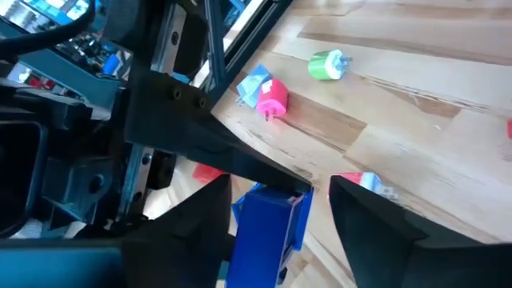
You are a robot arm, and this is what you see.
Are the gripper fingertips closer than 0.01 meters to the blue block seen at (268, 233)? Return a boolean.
false
